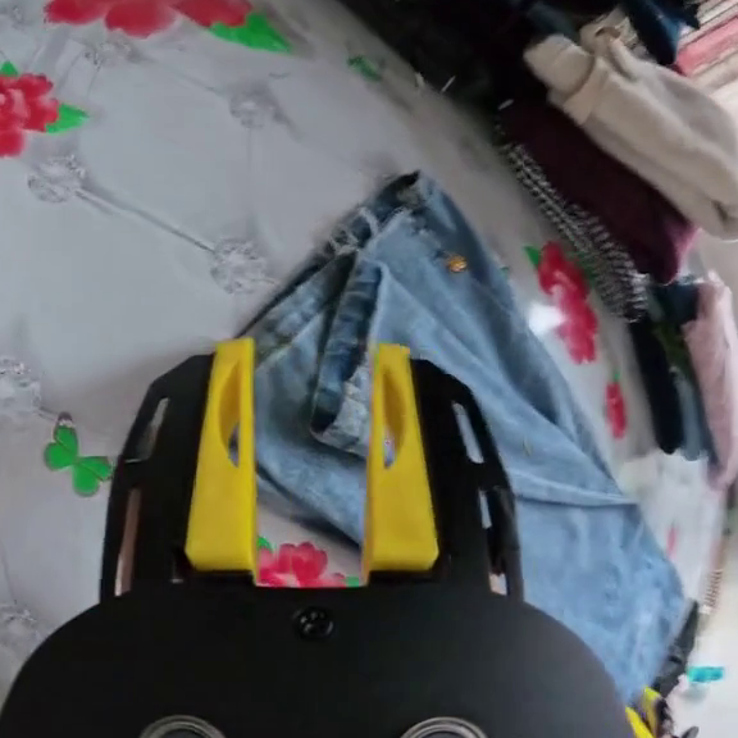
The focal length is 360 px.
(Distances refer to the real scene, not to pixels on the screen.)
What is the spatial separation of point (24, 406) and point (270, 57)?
0.28 meters

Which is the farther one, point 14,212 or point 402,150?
point 402,150

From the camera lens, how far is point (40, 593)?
0.10 metres

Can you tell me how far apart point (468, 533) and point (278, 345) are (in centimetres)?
13.9

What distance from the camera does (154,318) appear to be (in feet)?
0.49

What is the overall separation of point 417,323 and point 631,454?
41.9cm

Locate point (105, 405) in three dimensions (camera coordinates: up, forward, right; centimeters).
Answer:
(-1.8, 13.2, -11.5)

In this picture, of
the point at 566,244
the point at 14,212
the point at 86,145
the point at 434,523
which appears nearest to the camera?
the point at 434,523

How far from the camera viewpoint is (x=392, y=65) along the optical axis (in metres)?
0.28

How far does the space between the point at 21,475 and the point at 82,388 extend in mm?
50

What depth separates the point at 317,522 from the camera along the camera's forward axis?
18.1 cm

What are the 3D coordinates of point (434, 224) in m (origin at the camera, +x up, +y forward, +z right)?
(0.105, 0.253, 0.051)

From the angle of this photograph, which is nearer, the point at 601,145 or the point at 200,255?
the point at 200,255

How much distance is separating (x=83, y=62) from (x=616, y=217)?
47.7cm

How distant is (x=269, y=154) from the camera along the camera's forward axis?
19.4cm

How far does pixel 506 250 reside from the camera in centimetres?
31.6

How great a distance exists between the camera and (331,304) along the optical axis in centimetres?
20.3

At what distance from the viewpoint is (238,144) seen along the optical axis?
18.3 centimetres

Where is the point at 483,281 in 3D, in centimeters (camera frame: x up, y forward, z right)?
(6.7, 27.3, 9.1)

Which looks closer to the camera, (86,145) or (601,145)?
(86,145)

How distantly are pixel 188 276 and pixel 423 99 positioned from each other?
0.29m

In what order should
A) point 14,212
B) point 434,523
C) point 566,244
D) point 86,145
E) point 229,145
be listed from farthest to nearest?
1. point 566,244
2. point 229,145
3. point 86,145
4. point 14,212
5. point 434,523

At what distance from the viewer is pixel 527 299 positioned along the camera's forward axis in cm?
32.0
